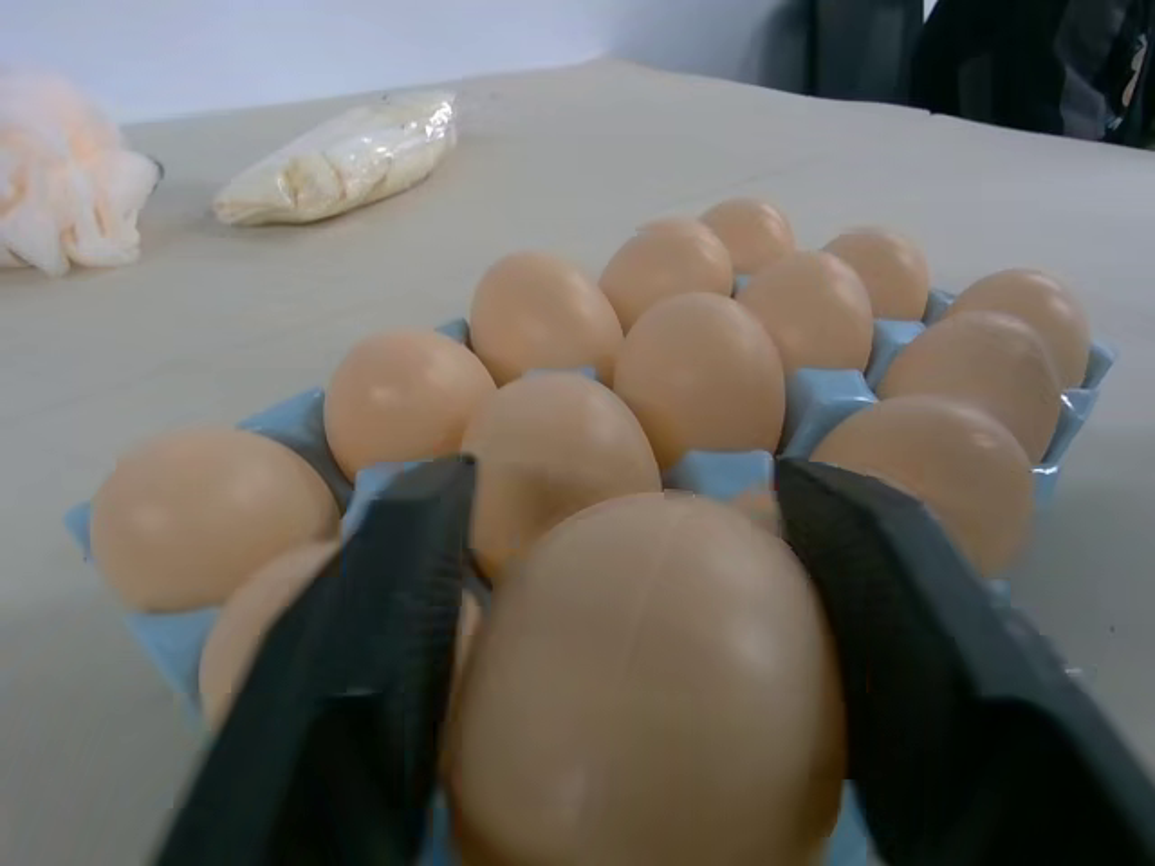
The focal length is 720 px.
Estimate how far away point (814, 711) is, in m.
0.070
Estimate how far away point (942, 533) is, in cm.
7.2
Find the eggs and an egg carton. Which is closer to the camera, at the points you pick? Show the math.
Eggs: at (652, 686), depth ≈ 6.7 cm
Egg carton: at (822, 403), depth ≈ 16.5 cm
Depths: 6.7 < 16.5
Answer: eggs
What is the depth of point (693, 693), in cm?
6.7
